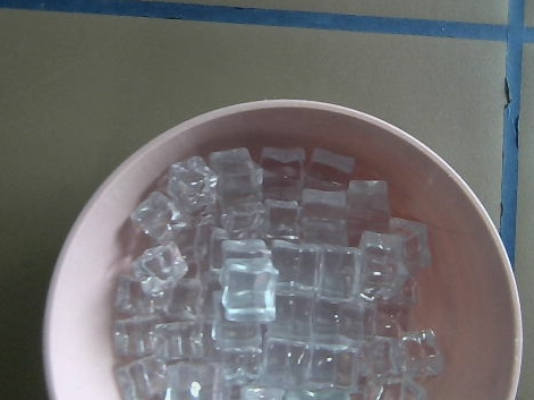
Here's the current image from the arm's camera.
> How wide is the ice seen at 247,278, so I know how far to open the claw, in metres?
0.026 m.
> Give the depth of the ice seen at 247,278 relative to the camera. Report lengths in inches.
11.0 in.
